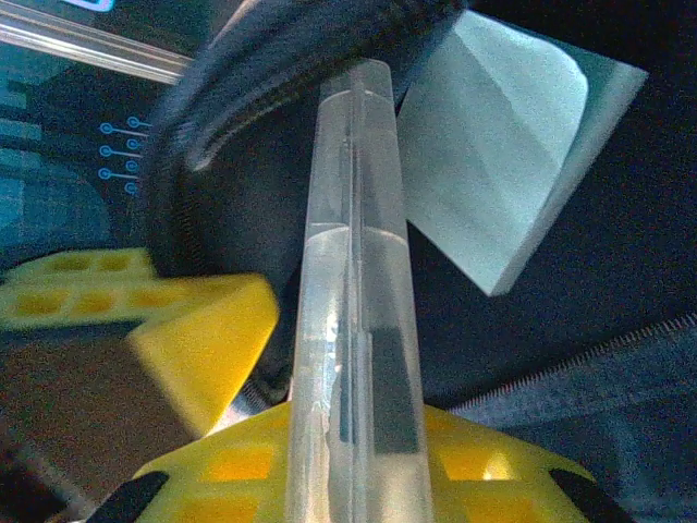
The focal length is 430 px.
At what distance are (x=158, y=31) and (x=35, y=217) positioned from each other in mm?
337

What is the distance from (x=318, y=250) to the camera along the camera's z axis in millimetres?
73

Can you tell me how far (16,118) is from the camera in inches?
24.32

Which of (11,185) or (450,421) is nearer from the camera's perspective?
(450,421)

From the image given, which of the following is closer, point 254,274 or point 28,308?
point 28,308

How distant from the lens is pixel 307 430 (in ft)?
0.188

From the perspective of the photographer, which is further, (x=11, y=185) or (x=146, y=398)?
(x=11, y=185)

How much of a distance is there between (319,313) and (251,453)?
0.091 feet

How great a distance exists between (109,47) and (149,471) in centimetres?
78.0

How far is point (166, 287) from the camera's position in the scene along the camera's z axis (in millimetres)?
105

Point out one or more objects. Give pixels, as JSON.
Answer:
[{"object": "pale green block", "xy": [512, 163]}, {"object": "clear case", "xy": [354, 272]}]

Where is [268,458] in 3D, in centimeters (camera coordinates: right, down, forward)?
(-1.4, 3.2, 7.1)

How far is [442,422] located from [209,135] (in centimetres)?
7.8

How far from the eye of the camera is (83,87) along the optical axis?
2.170ft

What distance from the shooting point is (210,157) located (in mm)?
101

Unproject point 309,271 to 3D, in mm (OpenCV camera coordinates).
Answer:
(-7, 1, 72)

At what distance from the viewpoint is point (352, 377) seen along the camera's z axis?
0.188 ft

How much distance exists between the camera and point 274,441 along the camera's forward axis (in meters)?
0.072
